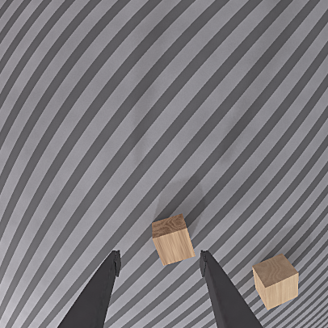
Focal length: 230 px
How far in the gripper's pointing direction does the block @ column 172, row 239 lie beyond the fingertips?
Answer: Looks like 2.3 cm.
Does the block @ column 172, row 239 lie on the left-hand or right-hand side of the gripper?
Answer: My answer: right.
